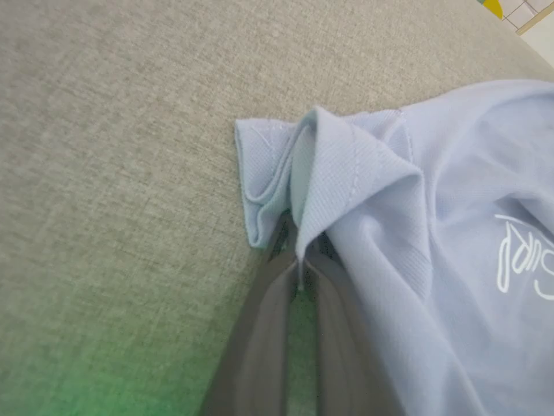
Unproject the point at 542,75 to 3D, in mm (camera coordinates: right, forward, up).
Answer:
(212, 202, 106)

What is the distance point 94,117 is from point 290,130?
0.207 feet

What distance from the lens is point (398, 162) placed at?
89mm

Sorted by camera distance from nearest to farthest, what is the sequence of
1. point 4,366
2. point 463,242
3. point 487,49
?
point 4,366, point 463,242, point 487,49

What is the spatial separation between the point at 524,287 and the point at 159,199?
0.160 m

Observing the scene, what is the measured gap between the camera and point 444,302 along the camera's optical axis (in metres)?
0.104

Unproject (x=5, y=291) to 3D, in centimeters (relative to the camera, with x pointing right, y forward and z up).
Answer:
(-7.0, 7.3, -2.2)

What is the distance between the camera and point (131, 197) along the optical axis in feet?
0.278

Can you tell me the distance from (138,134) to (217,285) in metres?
0.053

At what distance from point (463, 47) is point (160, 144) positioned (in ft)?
0.625

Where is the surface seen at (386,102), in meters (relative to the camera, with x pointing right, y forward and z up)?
(0.051, 0.125, 0.049)

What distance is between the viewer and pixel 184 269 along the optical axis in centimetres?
8.5

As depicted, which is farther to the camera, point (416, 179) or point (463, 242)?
point (463, 242)

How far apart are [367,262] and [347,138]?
3.9 centimetres

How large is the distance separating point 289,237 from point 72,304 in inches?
2.45

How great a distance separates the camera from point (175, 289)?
84 millimetres

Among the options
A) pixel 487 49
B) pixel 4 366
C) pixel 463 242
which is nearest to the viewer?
pixel 4 366

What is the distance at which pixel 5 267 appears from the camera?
7.3cm

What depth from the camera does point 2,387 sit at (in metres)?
0.069

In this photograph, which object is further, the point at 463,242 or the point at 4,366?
the point at 463,242

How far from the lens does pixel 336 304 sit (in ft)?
0.222

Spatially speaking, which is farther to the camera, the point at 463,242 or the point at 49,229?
the point at 463,242

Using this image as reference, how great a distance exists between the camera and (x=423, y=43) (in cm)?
15.0
